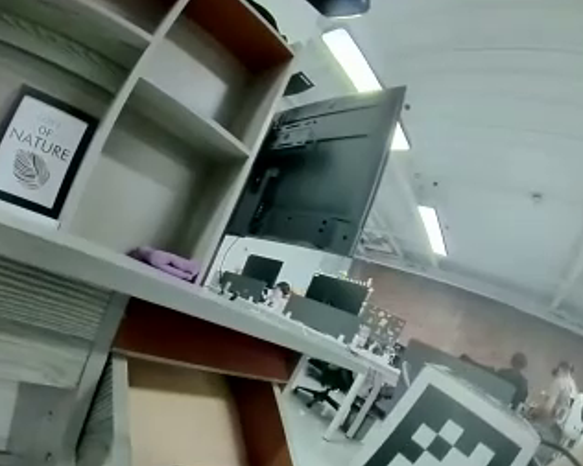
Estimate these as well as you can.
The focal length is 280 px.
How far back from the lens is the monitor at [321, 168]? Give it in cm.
113.7 centimetres.
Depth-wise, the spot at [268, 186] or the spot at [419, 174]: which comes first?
The spot at [268, 186].
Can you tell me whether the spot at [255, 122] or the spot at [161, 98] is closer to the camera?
The spot at [161, 98].
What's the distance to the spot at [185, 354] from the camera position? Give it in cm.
18.0 centimetres.
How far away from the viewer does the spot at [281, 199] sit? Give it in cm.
118.9 centimetres.
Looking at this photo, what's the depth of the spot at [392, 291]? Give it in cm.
538.5 centimetres.
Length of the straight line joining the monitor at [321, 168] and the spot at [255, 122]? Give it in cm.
54.8 centimetres.
